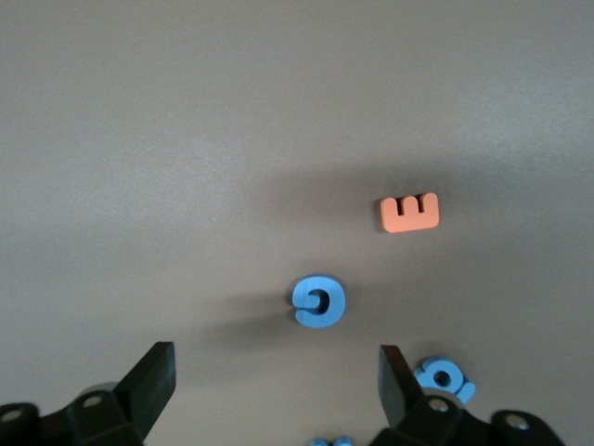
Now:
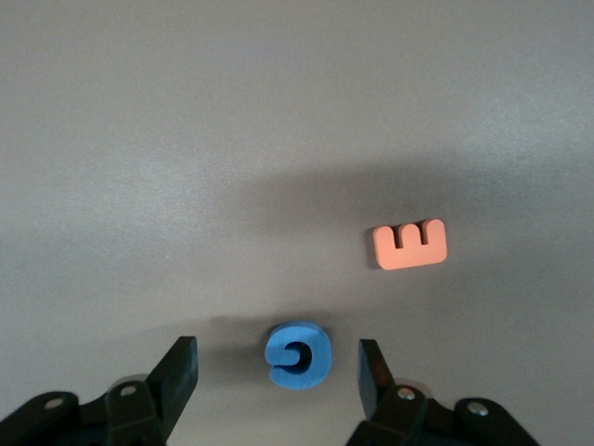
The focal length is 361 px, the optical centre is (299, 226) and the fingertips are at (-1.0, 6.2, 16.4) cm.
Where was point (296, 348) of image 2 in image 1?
[317, 294]
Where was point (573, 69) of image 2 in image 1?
[544, 73]
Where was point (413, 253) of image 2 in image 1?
[412, 219]
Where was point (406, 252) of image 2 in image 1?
[406, 218]
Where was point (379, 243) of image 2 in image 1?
[385, 212]
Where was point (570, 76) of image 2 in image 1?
[542, 79]
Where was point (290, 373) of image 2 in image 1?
[312, 314]
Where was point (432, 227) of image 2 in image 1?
[427, 199]
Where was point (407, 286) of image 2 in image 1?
[406, 247]
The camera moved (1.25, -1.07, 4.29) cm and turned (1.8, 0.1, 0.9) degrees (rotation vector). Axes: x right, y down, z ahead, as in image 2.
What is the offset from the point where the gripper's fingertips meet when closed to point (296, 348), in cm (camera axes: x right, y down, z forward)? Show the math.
In image 1: (317, 294)
Lens distortion: small
Corrected for the turn = (317, 294) rotated by (-1.8, -0.1, -0.9) degrees = (318, 306)
Disparity in y = 306 - 348 = -42 px
Pixels from centre = 306 - 226 = 80 px
Depth = (focal length · move down - pixels from centre · move ahead) / disparity = (361 · (-1.07) - 80 · 4.29) / (-42) = (-386.27 - 343.2) / (-42) = -729.47 / (-42) = 17.4 cm
Right of the camera = (x - centre x) · depth / focal length = (296 - 299) · 17.4 / 361 = -0.1 cm
Down from the camera = (y - centre y) · depth / focal length = (348 - 226) · 17.4 / 361 = 5.9 cm
Offset = (right, down, depth) - fingertips = (-0.1, 5.9, 17.4) - (-1.0, 6.2, 16.4) = (0.9, -0.3, 1.0) cm
Between the fingers? maybe
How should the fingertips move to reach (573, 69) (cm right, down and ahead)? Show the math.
In image 1: (544, 73)
Lens distortion: small
Corrected for the turn = (544, 73) rotated by (-1.8, -0.1, -0.9) degrees = (538, 83)
Disparity in x = 538 - 573 = -35 px
Pixels from centre = 538 - 299 = 239 px
Depth = (focal length · move right - pixels from centre · move ahead) / disparity = (361 · 1.25 - 239 · 4.29) / (-35) = (451.25 - 1025.31) / (-35) = -574.06 / (-35) = 16.4 cm
Right of the camera = (x - centre x) · depth / focal length = (573 - 299) · 16.4 / 361 = 12.4 cm
Down from the camera = (y - centre y) · depth / focal length = (69 - 226) · 16.4 / 361 = -7.1 cm
Offset = (right, down, depth) - fingertips = (12.4, -7.1, 16.4) - (-1.0, 6.2, 16.4) = (13.4, -13.3, 0.0) cm
Between the fingers? no
